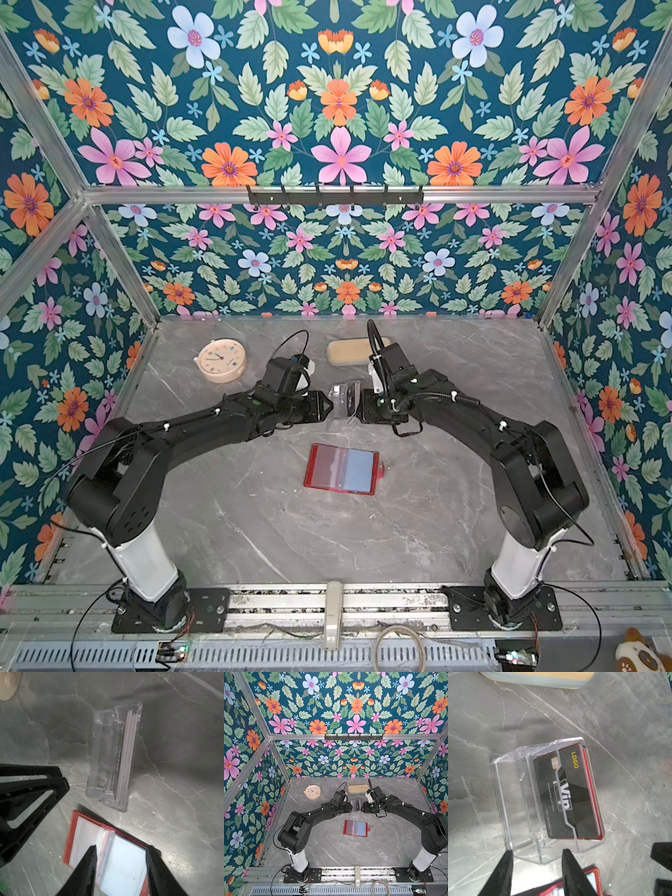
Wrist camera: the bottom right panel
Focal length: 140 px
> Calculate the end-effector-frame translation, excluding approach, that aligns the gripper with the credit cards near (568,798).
Right 0.030 meters / up 0.003 meters
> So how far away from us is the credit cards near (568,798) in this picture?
0.146 meters
